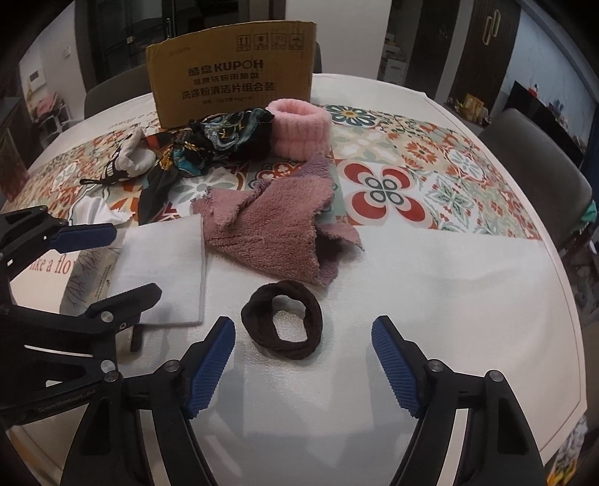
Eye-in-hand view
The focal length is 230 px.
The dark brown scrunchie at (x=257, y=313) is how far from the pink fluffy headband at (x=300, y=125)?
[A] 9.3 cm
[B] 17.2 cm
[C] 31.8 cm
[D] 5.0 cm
[B] 17.2 cm

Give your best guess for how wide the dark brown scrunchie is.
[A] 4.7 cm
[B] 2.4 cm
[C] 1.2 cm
[A] 4.7 cm

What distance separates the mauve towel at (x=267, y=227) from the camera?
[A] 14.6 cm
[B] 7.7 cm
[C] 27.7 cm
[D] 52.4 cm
[A] 14.6 cm

